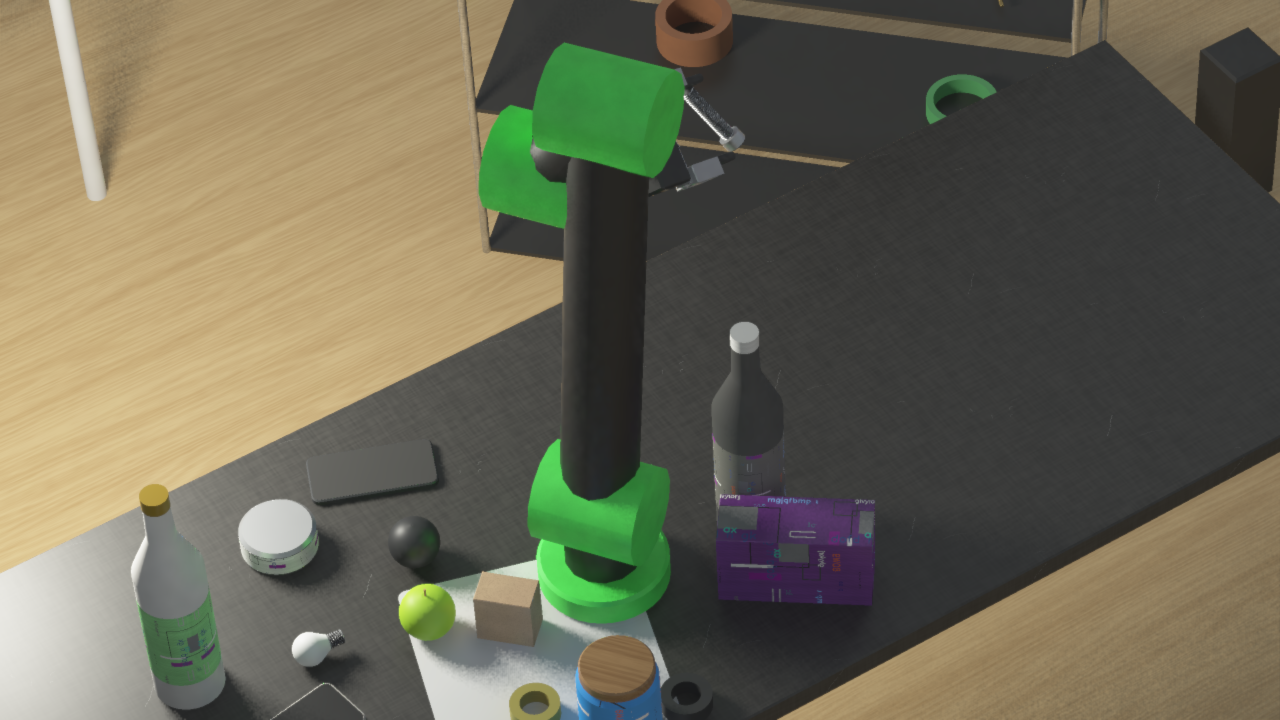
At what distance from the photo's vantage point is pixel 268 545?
4617 millimetres

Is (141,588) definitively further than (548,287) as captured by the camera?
No

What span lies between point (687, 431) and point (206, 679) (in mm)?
626

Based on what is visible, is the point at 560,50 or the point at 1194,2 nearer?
the point at 560,50

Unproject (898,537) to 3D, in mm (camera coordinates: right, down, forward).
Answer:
(280, 192, 4631)

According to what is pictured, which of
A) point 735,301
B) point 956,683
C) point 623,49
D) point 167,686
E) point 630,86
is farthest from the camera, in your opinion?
point 623,49

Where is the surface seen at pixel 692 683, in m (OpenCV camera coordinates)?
(0.055, 0.339, 4.484)

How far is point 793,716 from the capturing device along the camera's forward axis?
208.36 inches

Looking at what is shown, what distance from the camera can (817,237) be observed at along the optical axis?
4947 mm

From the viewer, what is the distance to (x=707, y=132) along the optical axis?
5.62 meters

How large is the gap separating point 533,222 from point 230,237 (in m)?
0.42

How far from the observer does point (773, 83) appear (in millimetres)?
5676

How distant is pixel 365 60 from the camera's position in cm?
613.9

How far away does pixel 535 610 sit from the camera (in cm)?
452.9

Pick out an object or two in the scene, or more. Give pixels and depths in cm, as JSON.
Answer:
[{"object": "bulb", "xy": [315, 647], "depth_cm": 452.2}, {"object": "jar", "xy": [618, 681], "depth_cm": 436.2}]

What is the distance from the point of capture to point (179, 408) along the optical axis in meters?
5.69

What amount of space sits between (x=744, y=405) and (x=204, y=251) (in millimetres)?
1590

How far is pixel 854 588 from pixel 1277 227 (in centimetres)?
74.5
